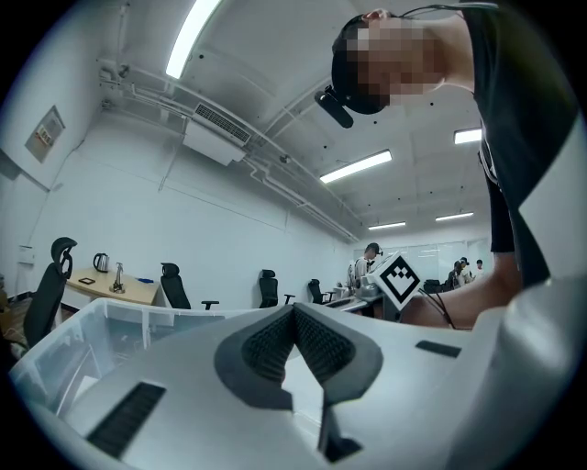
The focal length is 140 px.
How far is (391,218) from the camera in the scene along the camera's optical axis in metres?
5.014

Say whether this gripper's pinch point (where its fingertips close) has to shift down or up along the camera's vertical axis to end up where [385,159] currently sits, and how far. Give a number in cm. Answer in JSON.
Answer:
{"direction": "up", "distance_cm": 117.5}

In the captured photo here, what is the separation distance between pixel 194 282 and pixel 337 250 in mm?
4608

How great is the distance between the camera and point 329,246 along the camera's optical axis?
477.3 cm

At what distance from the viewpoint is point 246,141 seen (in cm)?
181.0

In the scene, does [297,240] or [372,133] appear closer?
[372,133]

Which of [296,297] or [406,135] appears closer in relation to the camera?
[406,135]

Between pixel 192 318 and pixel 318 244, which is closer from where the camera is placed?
pixel 192 318

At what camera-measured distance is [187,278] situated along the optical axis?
178.1 cm

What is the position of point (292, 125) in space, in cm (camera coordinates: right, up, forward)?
(-4.3, 199.7, 211.5)

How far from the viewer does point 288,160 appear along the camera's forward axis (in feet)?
6.620

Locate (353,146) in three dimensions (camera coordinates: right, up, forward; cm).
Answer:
(120.4, 182.4, 241.6)

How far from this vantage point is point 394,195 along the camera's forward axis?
149.83 inches

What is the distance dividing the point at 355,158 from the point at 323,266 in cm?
322.3

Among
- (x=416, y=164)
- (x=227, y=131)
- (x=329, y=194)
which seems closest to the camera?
(x=227, y=131)

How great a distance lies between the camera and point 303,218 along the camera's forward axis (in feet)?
12.825

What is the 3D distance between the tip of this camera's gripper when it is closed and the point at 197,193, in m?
2.636

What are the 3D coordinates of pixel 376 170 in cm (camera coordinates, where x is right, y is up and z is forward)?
(202.5, 161.9, 294.8)

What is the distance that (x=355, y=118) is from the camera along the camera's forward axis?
1830 mm

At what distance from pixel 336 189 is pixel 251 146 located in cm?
276.9

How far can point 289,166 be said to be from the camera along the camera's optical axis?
2822mm

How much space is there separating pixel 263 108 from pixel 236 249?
2440mm

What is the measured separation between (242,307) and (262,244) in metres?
1.323

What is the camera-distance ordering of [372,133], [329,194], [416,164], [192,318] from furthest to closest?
[329,194] > [416,164] > [372,133] > [192,318]

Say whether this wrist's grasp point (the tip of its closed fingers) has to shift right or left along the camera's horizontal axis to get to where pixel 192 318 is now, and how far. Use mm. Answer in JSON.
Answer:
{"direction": "left", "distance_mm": 296}

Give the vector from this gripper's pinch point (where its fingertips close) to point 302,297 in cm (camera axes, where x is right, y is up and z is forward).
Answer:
(19.8, -161.1, 340.3)

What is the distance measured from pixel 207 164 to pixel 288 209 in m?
2.098
